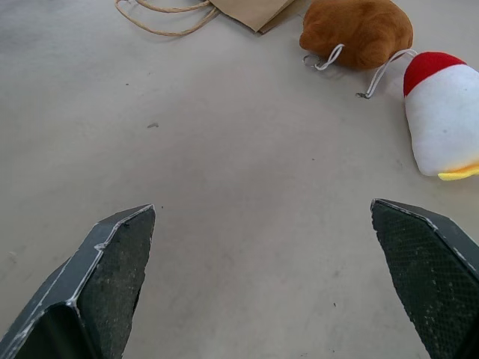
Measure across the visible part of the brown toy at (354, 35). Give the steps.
Actual size ~ 9.7 cm
Endpoints: (301, 35), (412, 35)
Size in the image = 412 - 301 = 111 px
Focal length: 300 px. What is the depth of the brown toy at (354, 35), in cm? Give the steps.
Depth = focal length * actual size / size in the image = 300 * 9.7 / 111 = 26.2 cm
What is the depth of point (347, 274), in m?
0.182
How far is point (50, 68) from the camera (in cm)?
25.6
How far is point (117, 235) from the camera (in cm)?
7.3
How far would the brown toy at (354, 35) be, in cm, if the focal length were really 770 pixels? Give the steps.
Depth = focal length * actual size / size in the image = 770 * 9.7 / 111 = 67.3 cm
